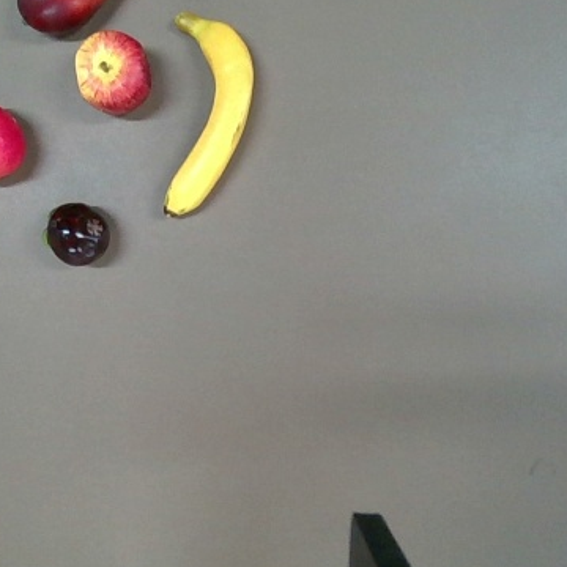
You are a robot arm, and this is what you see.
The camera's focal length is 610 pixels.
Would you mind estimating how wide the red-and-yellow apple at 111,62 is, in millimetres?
The red-and-yellow apple at 111,62 has a width of 66 mm.
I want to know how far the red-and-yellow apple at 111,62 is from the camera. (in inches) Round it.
Relative to the camera, the red-and-yellow apple at 111,62 sits at a depth of 21 in.
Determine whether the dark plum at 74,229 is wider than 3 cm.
Yes.
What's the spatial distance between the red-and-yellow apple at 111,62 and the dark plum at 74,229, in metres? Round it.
The 3D distance between the red-and-yellow apple at 111,62 and the dark plum at 74,229 comes to 0.15 m.
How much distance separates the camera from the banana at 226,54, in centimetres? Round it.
The banana at 226,54 appears at a camera distance of 56 cm.
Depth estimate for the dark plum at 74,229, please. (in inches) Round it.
Measured from the camera, the dark plum at 74,229 is 23 in away.
